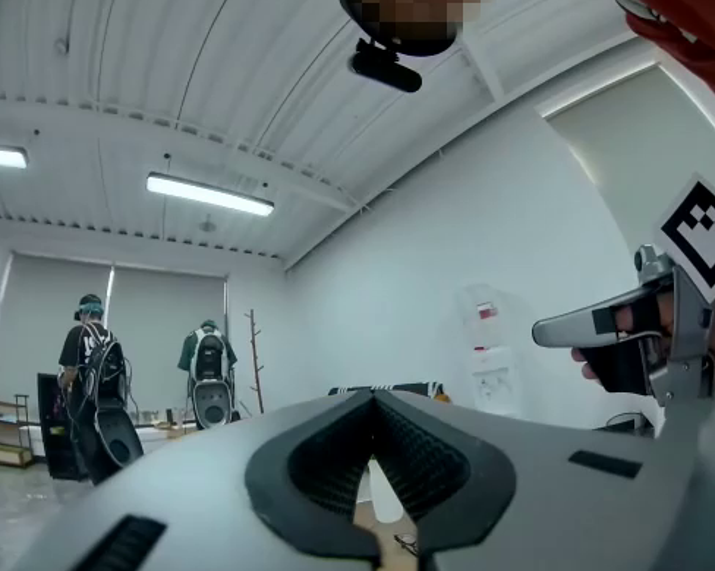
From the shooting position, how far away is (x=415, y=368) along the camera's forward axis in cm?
198.6

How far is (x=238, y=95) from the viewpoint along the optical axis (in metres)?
1.244

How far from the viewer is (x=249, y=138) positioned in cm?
162.3

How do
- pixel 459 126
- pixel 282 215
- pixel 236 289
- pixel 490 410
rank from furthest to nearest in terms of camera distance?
pixel 236 289, pixel 282 215, pixel 459 126, pixel 490 410

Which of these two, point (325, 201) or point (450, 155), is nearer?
point (450, 155)

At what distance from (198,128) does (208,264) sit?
2.139 meters

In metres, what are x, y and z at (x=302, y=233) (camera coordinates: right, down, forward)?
(-0.830, -0.780, 3.241)

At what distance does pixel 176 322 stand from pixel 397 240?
3.140 metres

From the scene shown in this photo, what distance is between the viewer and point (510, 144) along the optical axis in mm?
1428

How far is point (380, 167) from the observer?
2249 mm

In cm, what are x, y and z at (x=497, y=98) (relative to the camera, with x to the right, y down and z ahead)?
(115.6, -156.9, 130.7)

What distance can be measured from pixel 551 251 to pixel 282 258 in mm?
3827

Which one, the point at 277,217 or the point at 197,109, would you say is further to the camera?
the point at 277,217

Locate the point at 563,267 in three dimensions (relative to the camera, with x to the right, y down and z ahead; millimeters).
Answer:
(1401, -117, 1167)

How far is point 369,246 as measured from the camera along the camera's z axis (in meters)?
2.547

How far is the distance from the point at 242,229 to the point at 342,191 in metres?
1.492

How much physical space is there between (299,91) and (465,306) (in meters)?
2.033

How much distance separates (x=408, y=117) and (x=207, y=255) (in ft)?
10.670

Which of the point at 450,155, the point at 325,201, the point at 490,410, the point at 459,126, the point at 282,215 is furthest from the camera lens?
the point at 282,215

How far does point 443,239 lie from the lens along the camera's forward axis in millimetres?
1880

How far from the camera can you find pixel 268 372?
3120 mm

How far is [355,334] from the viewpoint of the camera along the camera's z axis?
2.611 m

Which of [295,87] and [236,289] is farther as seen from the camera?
[236,289]
